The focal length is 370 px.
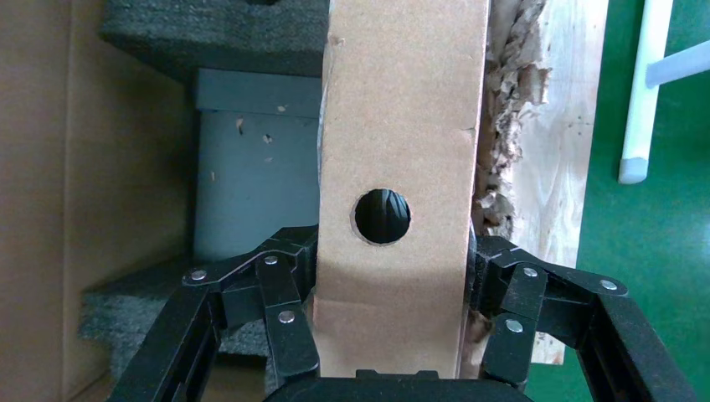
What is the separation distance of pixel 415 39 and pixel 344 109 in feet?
0.105

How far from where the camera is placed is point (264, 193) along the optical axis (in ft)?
1.293

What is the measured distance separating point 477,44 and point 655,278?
4.087 ft

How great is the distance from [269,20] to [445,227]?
0.241 metres

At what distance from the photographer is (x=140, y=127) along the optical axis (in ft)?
1.183

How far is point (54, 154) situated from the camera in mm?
273

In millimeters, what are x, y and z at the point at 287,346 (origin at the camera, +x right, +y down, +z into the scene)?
(-15, 31, 81)

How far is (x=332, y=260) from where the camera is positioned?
12.7cm

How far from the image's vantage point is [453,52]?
4.63 inches

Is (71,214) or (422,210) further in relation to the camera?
(71,214)

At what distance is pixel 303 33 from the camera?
0.282 m

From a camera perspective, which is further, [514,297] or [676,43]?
[676,43]

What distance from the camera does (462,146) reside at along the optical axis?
0.120m

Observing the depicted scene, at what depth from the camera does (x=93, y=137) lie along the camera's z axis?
0.306 metres

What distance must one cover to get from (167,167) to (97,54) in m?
0.140

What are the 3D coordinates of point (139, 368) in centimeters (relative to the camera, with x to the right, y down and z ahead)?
(-4.6, 3.4, 7.6)

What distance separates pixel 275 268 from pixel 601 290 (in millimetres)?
93

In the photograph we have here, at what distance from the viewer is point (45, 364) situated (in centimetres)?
28.1

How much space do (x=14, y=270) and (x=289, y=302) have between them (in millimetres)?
271

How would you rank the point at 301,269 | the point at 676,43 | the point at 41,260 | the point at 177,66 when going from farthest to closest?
1. the point at 676,43
2. the point at 177,66
3. the point at 41,260
4. the point at 301,269

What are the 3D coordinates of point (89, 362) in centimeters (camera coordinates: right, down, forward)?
(-24.1, 14.1, 32.4)

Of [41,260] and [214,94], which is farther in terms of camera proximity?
[214,94]

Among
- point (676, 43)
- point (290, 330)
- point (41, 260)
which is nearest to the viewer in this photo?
point (290, 330)
